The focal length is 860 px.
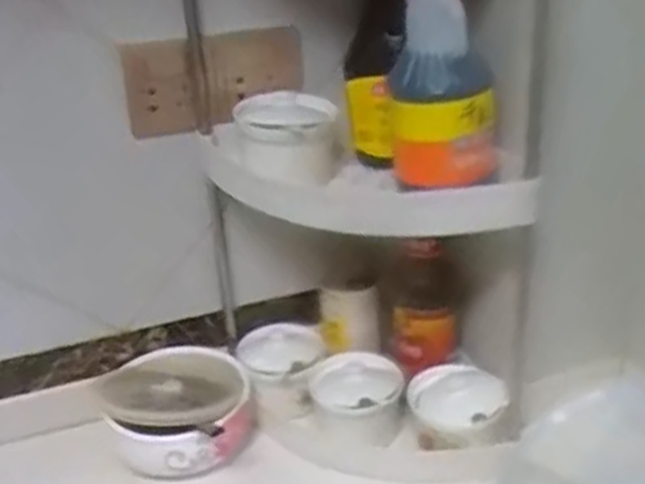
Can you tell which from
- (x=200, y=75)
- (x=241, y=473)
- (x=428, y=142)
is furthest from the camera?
(x=241, y=473)

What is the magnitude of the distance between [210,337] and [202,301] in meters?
0.05

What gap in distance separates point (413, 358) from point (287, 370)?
13.6 centimetres

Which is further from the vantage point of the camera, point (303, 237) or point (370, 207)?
point (303, 237)

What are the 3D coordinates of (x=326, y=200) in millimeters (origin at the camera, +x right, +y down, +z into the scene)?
(4, -39, 813)

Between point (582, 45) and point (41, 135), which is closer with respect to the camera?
point (582, 45)

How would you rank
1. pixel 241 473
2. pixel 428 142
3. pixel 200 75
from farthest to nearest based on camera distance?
pixel 241 473, pixel 200 75, pixel 428 142

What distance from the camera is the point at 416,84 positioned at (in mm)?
717

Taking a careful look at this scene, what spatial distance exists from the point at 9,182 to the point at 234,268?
0.28m

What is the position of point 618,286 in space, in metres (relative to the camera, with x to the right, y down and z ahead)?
(0.295, 0.044, 0.862)

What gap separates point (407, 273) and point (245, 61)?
275 millimetres

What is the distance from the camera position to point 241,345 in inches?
38.35

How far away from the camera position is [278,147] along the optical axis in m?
0.79

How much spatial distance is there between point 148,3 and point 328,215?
372 mm

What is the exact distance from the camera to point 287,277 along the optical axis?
97.4 centimetres

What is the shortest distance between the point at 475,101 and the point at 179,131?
30.8 centimetres

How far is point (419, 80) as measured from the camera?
0.71 m

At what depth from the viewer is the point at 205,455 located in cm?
86.0

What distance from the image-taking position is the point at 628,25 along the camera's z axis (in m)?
0.78

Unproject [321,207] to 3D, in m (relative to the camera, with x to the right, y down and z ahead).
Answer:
(-0.001, -0.032, 0.817)

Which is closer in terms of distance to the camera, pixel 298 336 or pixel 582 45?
pixel 582 45

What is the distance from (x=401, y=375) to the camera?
3.054ft

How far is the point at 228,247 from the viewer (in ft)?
3.09
